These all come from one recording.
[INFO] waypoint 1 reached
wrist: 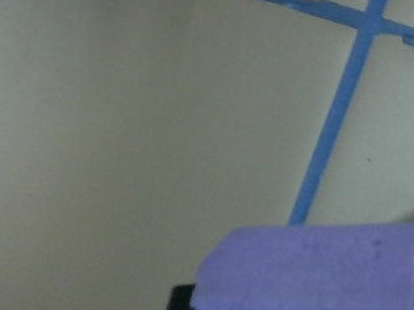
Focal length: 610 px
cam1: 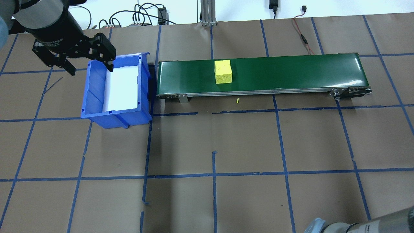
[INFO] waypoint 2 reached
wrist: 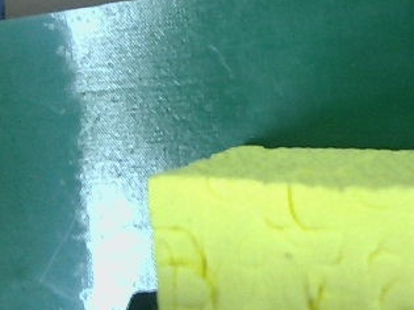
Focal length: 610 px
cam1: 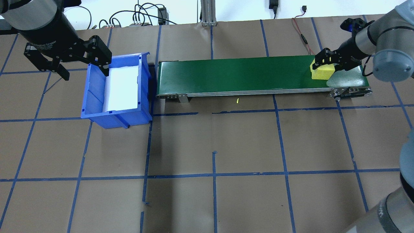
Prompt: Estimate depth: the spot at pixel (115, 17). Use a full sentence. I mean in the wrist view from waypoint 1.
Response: The spot at pixel (115, 17) has a depth from the camera of 13.0 inches.

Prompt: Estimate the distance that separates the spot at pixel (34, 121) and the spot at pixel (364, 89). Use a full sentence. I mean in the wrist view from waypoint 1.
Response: As the crow flies, the spot at pixel (34, 121) to the spot at pixel (364, 89) is 7.4 inches.

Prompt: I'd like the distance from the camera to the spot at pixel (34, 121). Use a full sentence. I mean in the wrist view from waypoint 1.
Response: The distance between the lens and the spot at pixel (34, 121) is 13.9 inches.

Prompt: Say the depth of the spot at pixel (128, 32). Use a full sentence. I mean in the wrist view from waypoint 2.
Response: The spot at pixel (128, 32) is at a depth of 7.7 inches.

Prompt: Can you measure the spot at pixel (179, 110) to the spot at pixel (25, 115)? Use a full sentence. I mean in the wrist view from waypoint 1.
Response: From the spot at pixel (179, 110) to the spot at pixel (25, 115) it is 3.4 inches.

